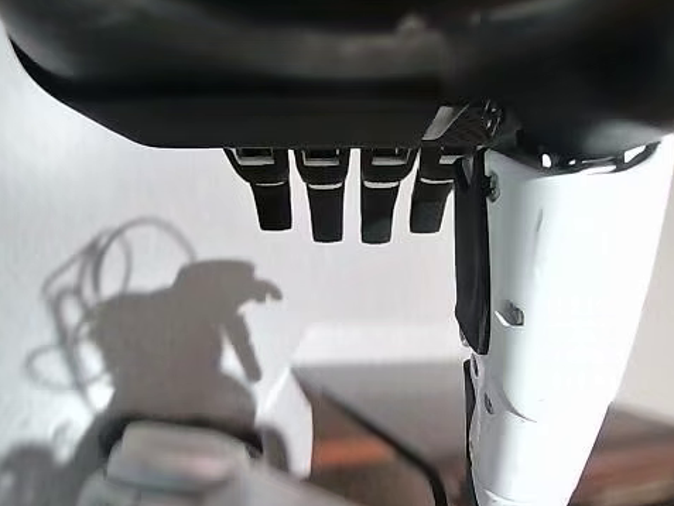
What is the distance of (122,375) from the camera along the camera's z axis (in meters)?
0.543

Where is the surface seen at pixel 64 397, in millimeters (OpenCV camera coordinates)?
(-303, 162, 522)

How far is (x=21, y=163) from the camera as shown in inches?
21.96

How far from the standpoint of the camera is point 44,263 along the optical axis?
21.40 inches

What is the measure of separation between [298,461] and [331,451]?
44 mm

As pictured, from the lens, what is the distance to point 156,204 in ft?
1.960

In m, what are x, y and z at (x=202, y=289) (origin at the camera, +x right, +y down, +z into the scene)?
(-0.170, 0.047, 0.592)

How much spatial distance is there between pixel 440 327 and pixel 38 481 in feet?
1.734

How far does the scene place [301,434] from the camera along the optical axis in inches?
23.22

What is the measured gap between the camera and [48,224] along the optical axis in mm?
554

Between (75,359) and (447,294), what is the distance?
1.639 feet

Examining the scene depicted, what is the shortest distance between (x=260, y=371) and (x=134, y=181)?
0.939 feet

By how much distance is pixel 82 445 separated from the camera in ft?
1.699

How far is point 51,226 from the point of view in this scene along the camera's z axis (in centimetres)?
55.3

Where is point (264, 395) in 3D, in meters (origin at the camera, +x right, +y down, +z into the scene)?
(-0.092, 0.182, 0.587)

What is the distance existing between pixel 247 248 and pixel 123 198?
6.33 inches

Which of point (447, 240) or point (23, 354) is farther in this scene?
point (447, 240)

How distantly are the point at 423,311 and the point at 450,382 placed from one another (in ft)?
0.364

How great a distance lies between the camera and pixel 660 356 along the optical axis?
0.817 m
